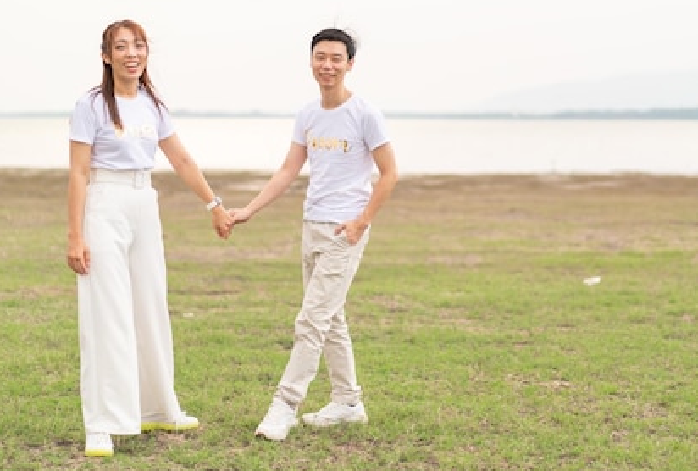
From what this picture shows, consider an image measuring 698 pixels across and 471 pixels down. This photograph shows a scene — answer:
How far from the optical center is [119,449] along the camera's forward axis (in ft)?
19.5

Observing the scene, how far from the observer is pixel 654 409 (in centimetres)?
679

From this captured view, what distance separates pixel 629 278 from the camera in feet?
43.5

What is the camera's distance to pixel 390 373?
26.5 feet

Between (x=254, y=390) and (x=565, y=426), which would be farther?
(x=254, y=390)

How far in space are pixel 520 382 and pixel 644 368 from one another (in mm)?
1200

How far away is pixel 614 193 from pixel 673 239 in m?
16.4

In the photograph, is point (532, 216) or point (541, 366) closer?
point (541, 366)

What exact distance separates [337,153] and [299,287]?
7302mm

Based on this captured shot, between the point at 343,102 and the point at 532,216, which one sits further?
the point at 532,216

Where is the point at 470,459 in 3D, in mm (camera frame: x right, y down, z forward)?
(731, 1351, 5669)

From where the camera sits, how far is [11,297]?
11870mm

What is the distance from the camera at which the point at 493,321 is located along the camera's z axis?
10485 millimetres

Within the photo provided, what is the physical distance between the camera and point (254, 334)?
32.4 ft

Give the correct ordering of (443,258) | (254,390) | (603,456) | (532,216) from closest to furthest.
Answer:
(603,456)
(254,390)
(443,258)
(532,216)

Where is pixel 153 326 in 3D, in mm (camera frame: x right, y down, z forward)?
(-1221, 565, 6002)

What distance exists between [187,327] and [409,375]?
121 inches

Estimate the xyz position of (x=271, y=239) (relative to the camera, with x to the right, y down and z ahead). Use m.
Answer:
(-1.53, 0.08, 18.89)

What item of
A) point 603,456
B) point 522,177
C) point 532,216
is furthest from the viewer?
point 522,177

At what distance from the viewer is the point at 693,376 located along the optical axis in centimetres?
771

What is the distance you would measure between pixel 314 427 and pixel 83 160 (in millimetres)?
2300

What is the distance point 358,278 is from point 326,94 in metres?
7.95

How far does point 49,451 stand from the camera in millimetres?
5978
